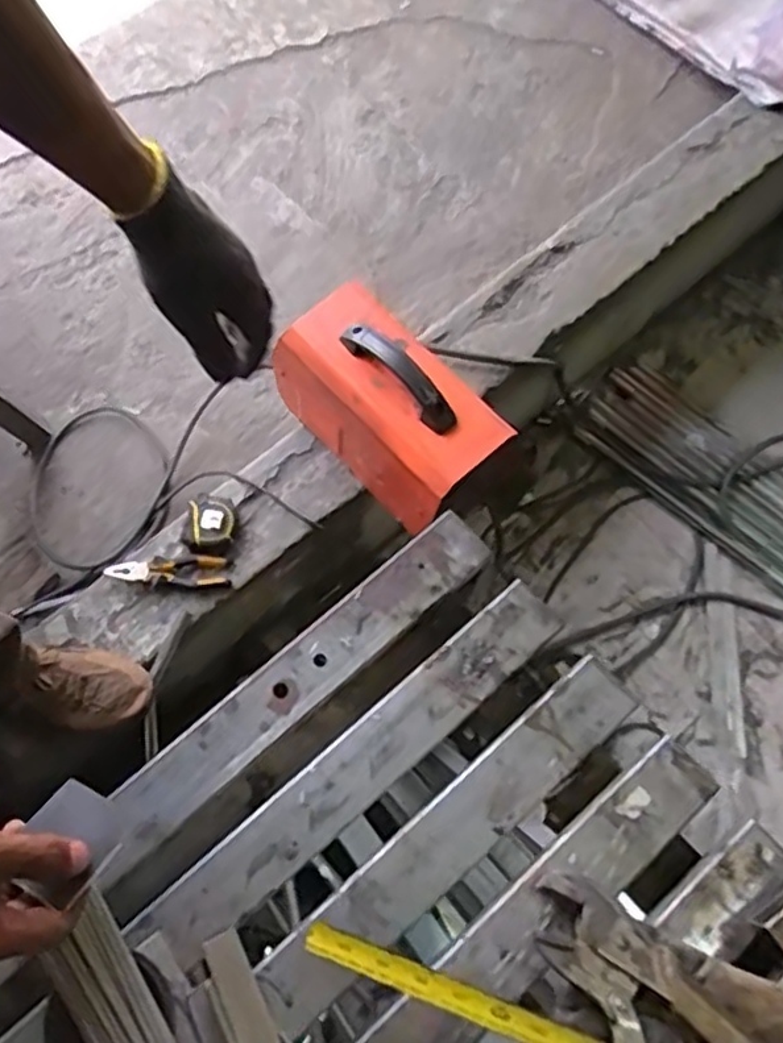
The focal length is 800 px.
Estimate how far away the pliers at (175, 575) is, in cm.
114.3
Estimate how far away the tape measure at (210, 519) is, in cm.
116.0
